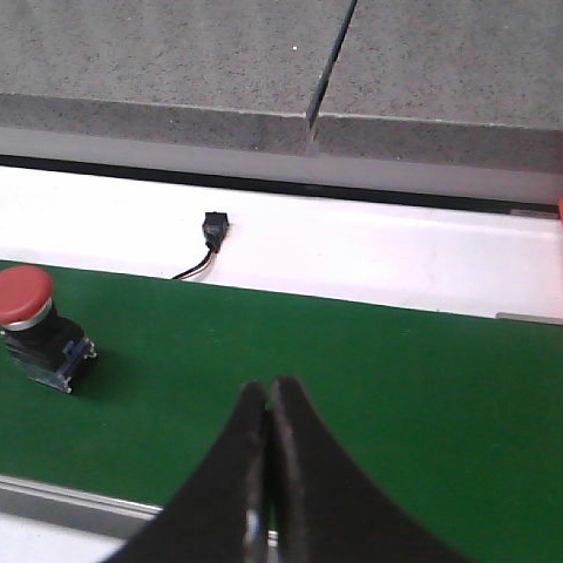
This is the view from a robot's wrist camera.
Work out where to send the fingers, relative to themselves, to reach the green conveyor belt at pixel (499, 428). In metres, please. Estimate: 0.118 m to the right, 0.115 m down and 0.159 m forward.
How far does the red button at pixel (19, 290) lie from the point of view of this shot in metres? Roughly 0.298 m from the viewpoint.
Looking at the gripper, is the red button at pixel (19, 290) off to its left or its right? Left, that's it.
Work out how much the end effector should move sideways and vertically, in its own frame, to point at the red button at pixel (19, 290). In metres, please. In the gripper's own frame, pointing the fingers straight at the red button at pixel (19, 290) calls for a shift of 0.131 m to the left and 0.044 m down.
